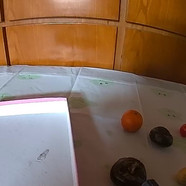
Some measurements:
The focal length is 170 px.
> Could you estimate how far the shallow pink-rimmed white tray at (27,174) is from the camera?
19.3cm
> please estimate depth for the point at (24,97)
36.0cm
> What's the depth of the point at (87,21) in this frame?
49.4cm
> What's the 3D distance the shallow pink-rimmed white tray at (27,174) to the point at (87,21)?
45.2cm
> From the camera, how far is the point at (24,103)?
30.0cm
